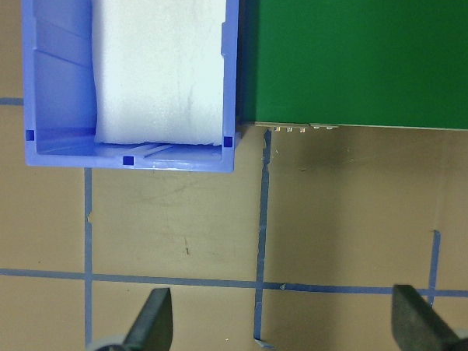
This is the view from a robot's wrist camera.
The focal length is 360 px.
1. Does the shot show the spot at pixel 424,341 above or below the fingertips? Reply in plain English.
The spot at pixel 424,341 appears below the fingertips in the shot.
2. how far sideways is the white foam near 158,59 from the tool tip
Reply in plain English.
It's 127 mm to the left.
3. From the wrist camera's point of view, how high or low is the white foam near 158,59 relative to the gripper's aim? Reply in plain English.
Roughly 153 mm up.
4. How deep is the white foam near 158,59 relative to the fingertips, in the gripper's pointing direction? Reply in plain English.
293 mm or so.
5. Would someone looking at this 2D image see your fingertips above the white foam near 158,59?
No.
